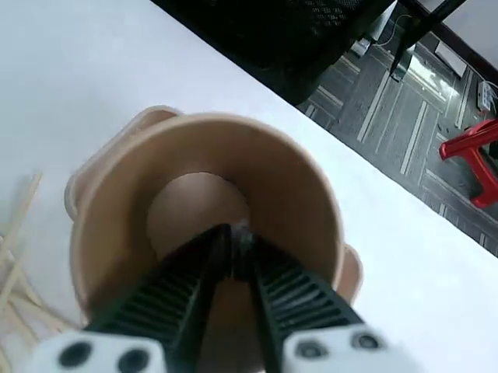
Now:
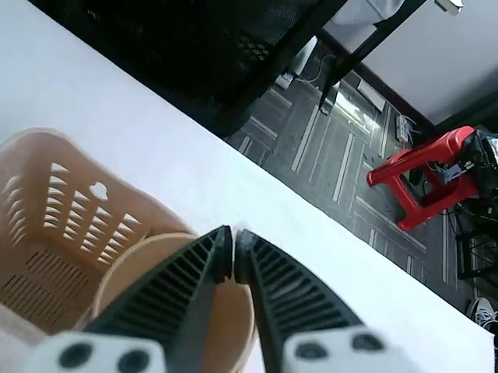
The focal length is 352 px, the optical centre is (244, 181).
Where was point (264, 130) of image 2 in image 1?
[330, 98]
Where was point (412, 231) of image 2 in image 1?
[488, 209]
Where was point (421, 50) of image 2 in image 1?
out of view
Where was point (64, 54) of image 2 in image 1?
[153, 28]
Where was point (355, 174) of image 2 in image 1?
[427, 145]
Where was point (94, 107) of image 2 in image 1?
[181, 79]
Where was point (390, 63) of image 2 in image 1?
[474, 23]
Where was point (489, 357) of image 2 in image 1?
out of view
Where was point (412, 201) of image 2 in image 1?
[492, 176]
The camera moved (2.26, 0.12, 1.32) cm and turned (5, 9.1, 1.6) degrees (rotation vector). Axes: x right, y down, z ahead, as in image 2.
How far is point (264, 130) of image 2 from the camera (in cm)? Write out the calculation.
In image 1: (330, 98)
Lens distortion: small
Without the rotation = (330, 98) rotated by (-5, -9.1, -1.6) degrees = (270, 130)
Shift in x = 270 - 264 = 6 px, too small to triangulate
Depth: about 159.0 cm
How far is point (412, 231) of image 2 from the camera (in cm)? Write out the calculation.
In image 1: (488, 209)
Lens distortion: small
Without the rotation = (488, 209) rotated by (-5, -9.1, -1.6) degrees = (416, 231)
Shift in x = 416 - 412 = 4 px, too small to triangulate
Depth: about 179.3 cm
